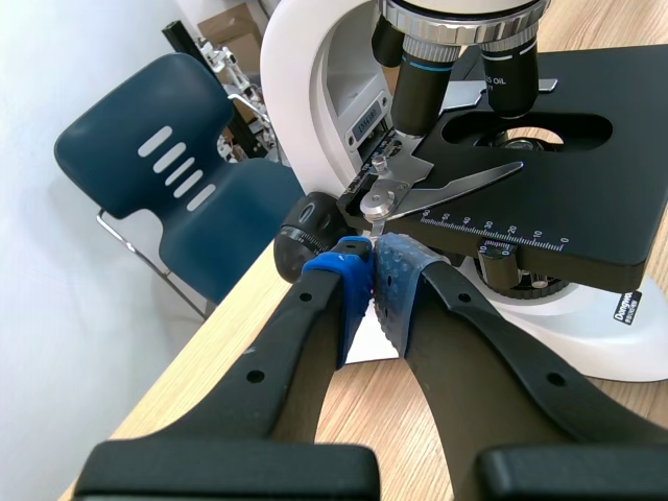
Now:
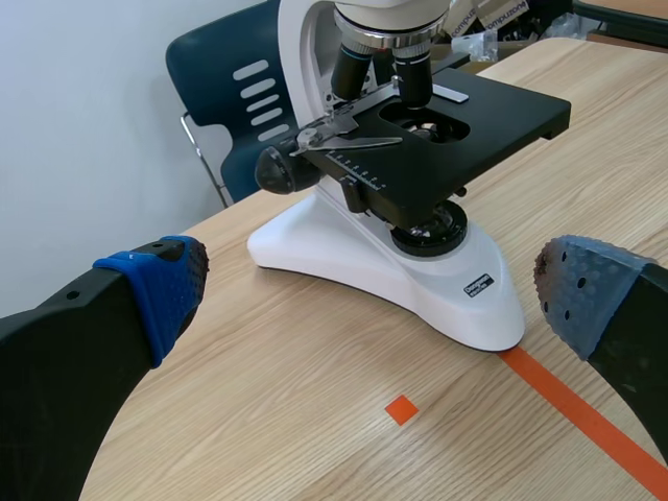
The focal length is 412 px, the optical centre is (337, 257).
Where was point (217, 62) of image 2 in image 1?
[117, 144]
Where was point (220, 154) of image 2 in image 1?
[153, 240]
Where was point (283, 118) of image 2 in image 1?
[206, 179]
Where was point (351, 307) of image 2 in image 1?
hidden
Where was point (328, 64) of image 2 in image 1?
[337, 95]
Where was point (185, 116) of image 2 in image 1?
[101, 214]
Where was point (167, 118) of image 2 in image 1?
[80, 222]
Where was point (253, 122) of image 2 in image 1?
[176, 194]
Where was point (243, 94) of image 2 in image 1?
[156, 169]
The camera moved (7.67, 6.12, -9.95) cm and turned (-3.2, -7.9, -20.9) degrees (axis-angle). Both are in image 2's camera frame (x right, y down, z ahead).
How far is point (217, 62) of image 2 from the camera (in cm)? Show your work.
In image 1: (117, 144)
Lens distortion: small
Corrected for the turn = (117, 144) rotated by (3.2, 7.9, 20.9) degrees = (236, 67)
Parallax in x = 236 - 217 = 19 px
Pixels from centre = 236 - 337 = -101 px
Depth = (focal length * move right - pixels from centre * move ahead) / parallax = (412 * 7.67 - (-101) * (-9.95)) / 19 = (3160.04 - 1004.95) / 19 = 2155.09 / 19 = 113.4 cm
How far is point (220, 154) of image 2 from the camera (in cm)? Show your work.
In image 1: (153, 240)
Lens distortion: small
Corrected for the turn = (153, 240) rotated by (3.2, 7.9, 20.9) degrees = (236, 167)
Parallax in x = 236 - 220 = 16 px
Pixels from centre = 236 - 337 = -101 px
Depth = (focal length * move right - pixels from centre * move ahead) / parallax = (412 * 7.67 - (-101) * (-9.95)) / 16 = (3160.04 - 1004.95) / 16 = 2155.09 / 16 = 134.7 cm
